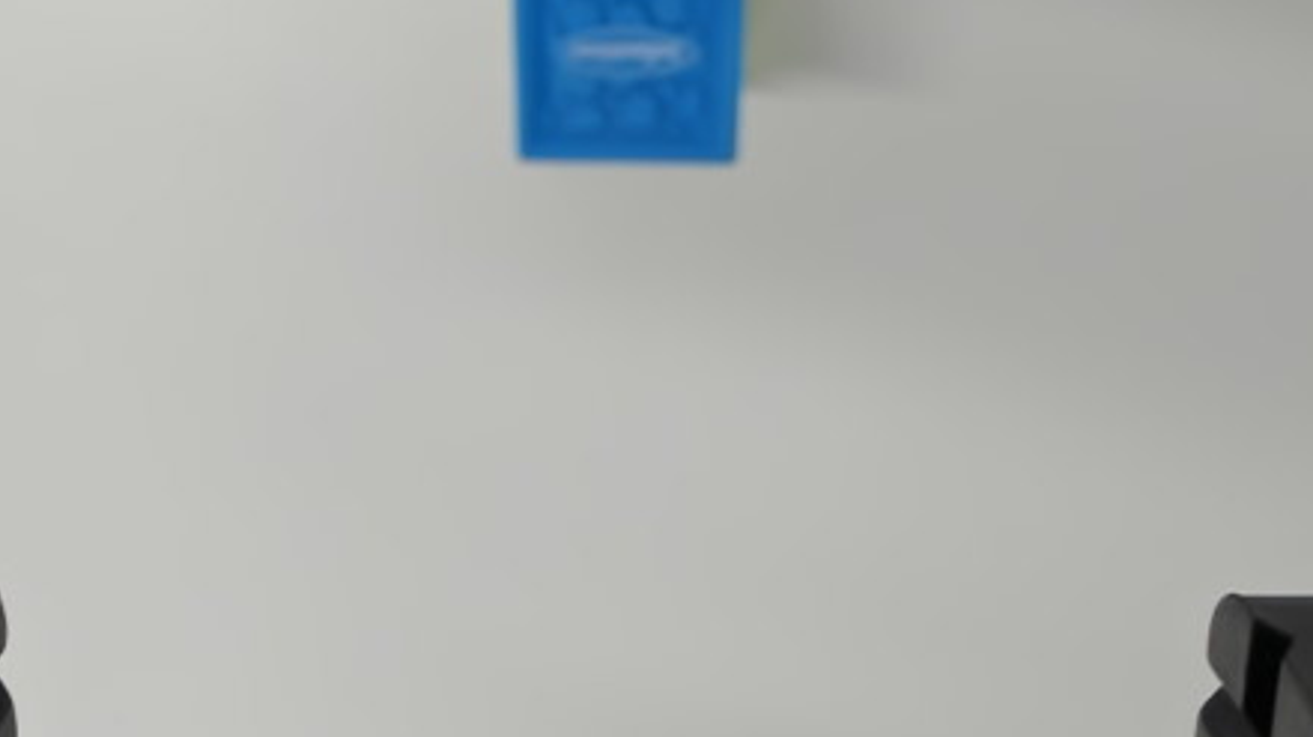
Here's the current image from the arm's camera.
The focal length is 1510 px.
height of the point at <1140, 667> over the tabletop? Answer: 0.000 m
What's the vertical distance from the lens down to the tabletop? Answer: 0.457 m
